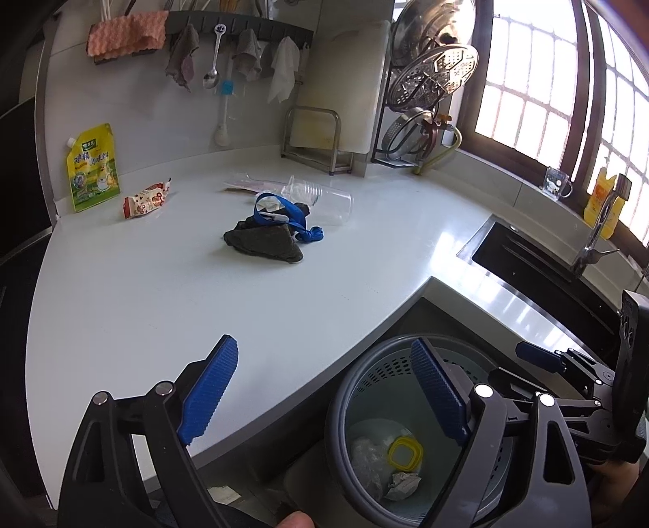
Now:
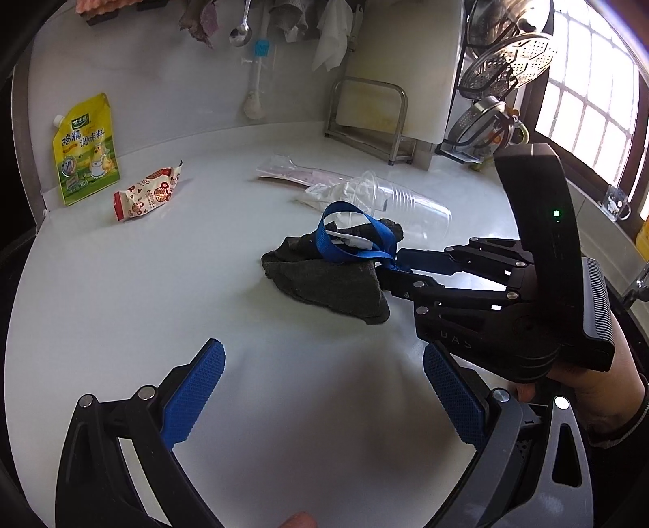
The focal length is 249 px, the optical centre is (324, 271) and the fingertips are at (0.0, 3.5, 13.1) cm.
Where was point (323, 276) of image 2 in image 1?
[257, 233]
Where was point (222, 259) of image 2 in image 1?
[200, 237]
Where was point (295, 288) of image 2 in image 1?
[243, 243]
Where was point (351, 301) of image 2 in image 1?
[276, 247]
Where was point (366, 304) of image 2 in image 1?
[284, 248]
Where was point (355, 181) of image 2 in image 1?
[290, 186]
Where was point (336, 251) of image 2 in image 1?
[266, 221]
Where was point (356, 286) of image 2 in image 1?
[277, 236]
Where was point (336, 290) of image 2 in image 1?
[266, 241]
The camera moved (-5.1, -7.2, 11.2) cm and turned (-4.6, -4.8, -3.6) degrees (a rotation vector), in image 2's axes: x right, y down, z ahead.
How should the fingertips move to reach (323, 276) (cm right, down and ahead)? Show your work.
Same point in image 1: (257, 233)
Lens distortion: small
Without the rotation = (257, 233) rotated by (4.6, 4.8, 3.6) degrees = (281, 210)
Disparity in y = 210 - 276 = -66 px
Pixels from centre = 210 - 271 = -61 px
Depth = (focal length * move down - pixels from centre * move ahead) / disparity = (249 * (-7.2) - (-61) * 11.2) / (-66) = (-1792.8 - (-683.2)) / (-66) = -1109.6 / (-66) = 16.8 cm
Right of the camera = (x - centre x) * depth / focal length = (323 - 324) * 16.8 / 249 = -0.1 cm
Down from the camera = (y - centre y) * depth / focal length = (276 - 271) * 16.8 / 249 = 0.3 cm
From the fingertips = (right, down, depth) - fingertips = (-0.1, 0.3, 16.8) - (0.0, 3.5, 13.1) = (-0.1, -3.2, 3.7) cm
Between the fingers? no
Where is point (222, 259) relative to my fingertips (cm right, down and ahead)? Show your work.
Same point in image 1: (200, 237)
Lens distortion: too large to triangulate
Depth: about 20.4 cm
Right of the camera: about -8.9 cm
Down from the camera: about -1.1 cm
From the fingertips = (right, down, depth) - fingertips = (-8.9, -1.1, 20.4) - (0.0, 3.5, 13.1) = (-8.9, -4.6, 7.3) cm
Between the fingers? no
